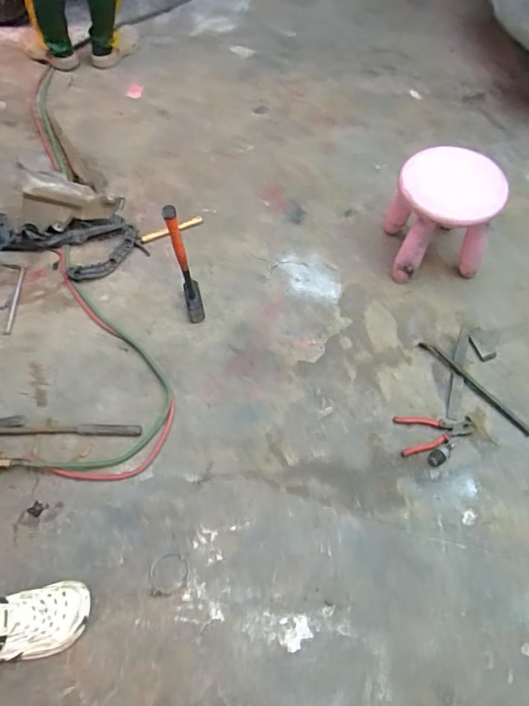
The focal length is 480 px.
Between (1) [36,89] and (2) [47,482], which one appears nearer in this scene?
(2) [47,482]

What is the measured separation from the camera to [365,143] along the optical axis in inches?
70.56

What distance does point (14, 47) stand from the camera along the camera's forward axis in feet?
6.34

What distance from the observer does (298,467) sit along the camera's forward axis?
3.904 ft

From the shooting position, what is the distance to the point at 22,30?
192.6 cm

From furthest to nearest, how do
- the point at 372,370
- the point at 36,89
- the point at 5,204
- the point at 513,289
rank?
the point at 36,89, the point at 5,204, the point at 513,289, the point at 372,370

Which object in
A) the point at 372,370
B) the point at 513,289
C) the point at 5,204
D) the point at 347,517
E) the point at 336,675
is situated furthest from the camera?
the point at 5,204

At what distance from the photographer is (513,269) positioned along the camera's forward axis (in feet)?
4.90

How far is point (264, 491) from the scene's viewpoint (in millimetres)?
1156

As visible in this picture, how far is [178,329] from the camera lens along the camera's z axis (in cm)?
136.5

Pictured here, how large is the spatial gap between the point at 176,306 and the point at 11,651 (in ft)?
2.92

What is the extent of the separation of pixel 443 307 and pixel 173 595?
1055 mm

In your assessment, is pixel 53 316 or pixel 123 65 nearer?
pixel 53 316

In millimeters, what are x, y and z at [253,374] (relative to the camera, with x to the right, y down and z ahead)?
(-30, 58, 1275)

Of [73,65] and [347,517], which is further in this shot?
[73,65]

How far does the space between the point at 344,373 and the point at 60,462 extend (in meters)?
0.76

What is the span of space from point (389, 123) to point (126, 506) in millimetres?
1651

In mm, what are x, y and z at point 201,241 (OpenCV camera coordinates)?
(-201, -356, 1523)

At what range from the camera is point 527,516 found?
3.708 feet

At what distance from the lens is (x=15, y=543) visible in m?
1.09

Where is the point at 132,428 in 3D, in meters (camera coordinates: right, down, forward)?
(-0.334, 0.190, 1.207)

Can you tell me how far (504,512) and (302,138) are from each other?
1.41 meters

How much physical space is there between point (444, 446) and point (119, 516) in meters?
0.81
